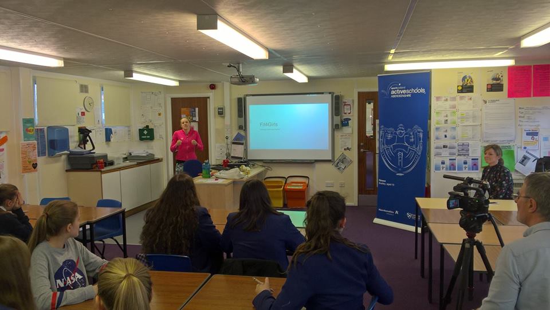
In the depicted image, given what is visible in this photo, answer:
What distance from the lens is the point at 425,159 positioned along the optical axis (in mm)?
5590

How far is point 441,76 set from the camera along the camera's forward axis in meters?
5.89

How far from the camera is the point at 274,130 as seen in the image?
25.9 feet

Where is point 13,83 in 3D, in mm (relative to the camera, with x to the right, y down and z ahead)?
(-3569, -977, 5414)

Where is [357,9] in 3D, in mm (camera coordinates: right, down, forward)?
(607, -1067, 2908)

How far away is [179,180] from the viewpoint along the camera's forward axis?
2.81 meters

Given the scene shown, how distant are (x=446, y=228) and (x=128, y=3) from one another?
3.03 m

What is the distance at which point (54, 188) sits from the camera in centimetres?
607

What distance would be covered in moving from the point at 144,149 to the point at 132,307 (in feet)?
24.2

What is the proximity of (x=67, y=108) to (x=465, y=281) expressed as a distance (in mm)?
6102

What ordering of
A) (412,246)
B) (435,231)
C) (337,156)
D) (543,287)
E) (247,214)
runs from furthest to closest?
(337,156), (412,246), (435,231), (247,214), (543,287)

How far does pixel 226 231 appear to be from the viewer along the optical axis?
2.71m

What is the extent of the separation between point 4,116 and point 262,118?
168 inches

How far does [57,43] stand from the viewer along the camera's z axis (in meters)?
3.98

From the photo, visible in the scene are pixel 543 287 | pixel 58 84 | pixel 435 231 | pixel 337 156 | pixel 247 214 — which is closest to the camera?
pixel 543 287

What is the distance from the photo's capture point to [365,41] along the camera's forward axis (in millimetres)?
4113

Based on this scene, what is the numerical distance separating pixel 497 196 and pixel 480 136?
1496mm

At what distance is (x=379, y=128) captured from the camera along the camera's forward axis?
600 cm

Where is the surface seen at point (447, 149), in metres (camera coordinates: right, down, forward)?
(2.57, -0.08, 5.90)

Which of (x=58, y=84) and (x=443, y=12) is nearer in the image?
(x=443, y=12)

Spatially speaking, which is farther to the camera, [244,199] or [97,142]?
[97,142]

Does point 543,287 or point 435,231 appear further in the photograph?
point 435,231

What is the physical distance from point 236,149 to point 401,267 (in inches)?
172
